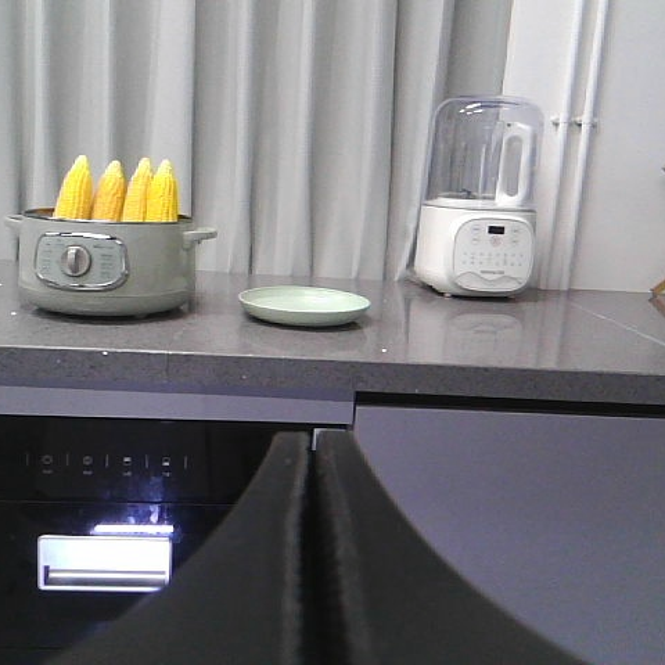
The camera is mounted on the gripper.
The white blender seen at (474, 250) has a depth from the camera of 1.231 m.
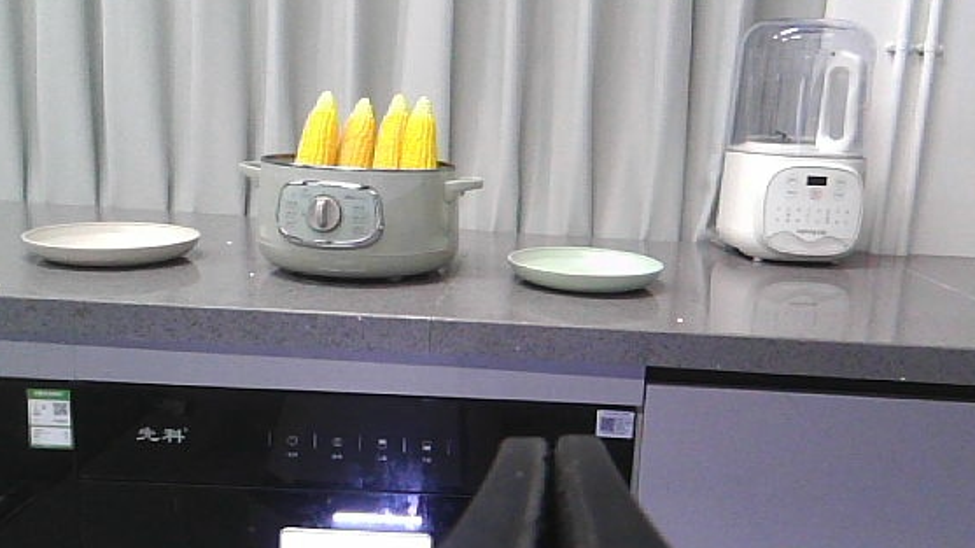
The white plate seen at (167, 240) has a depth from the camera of 1.139 m.
